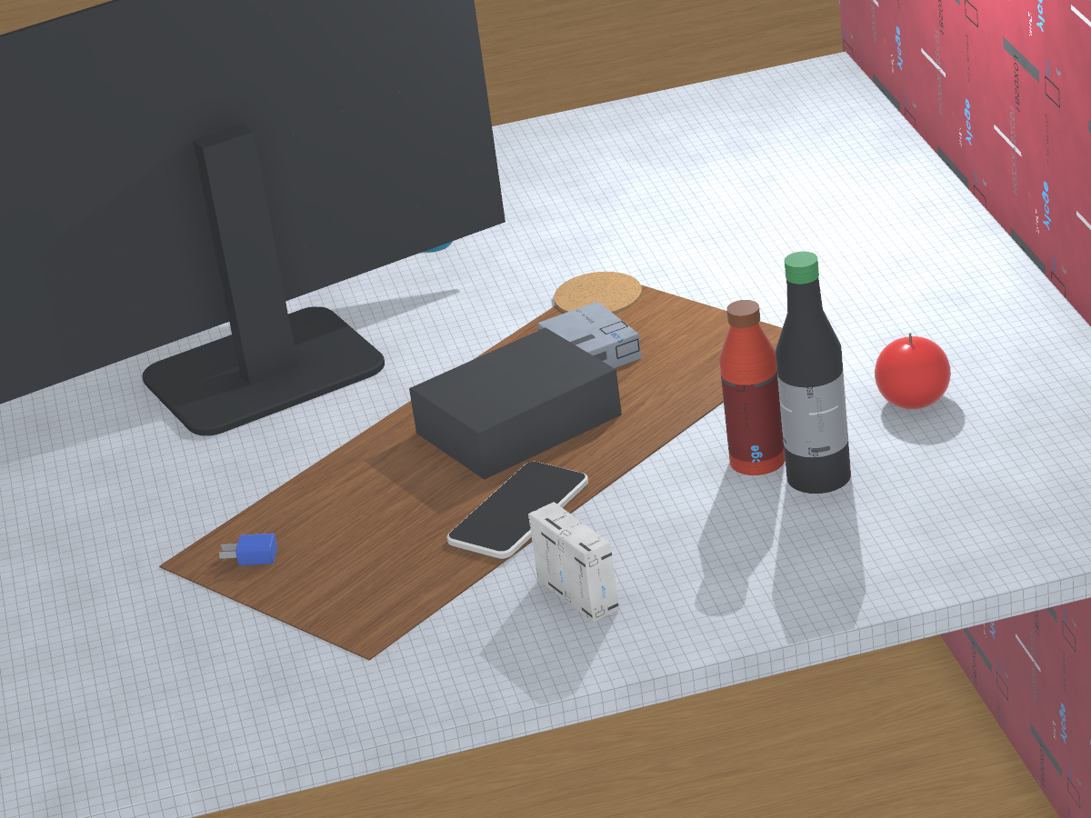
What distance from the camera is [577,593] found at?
98.64 inches

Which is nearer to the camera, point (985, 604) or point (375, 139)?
point (985, 604)

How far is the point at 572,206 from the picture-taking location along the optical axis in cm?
320.5

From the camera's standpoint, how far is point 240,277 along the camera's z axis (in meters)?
2.86

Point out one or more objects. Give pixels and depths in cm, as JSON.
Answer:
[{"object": "phone", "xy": [513, 507], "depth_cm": 266.0}]

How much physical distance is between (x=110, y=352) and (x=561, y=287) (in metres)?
0.49

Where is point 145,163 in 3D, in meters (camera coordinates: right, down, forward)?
(-0.393, -0.241, 2.789)

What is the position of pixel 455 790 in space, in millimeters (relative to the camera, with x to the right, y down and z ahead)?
(-110, 469, 3498)

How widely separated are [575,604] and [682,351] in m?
0.45

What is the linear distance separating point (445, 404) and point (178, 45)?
17.07 inches

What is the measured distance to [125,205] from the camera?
279.7cm

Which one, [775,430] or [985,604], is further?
[775,430]

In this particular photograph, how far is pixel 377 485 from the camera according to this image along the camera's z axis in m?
2.74

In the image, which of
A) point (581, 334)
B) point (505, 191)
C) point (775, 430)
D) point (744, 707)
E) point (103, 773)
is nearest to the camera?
point (103, 773)

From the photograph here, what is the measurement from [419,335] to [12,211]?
47.0 cm

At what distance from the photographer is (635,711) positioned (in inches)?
141.42

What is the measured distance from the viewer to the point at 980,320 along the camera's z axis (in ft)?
9.44

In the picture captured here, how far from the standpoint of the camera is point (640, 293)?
9.841 feet
